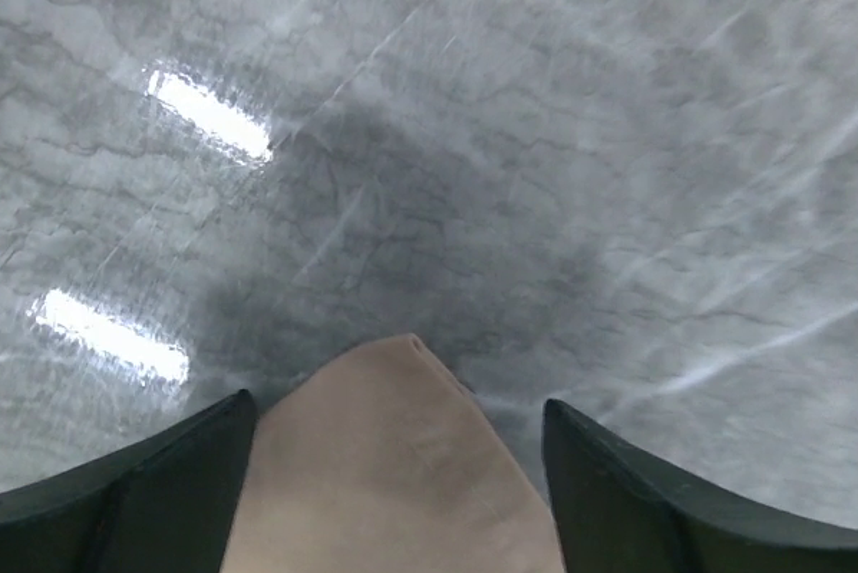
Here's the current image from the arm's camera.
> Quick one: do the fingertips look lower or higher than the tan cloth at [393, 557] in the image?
The fingertips are higher in the image.
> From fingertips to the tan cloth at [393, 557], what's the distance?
5.7 cm away.
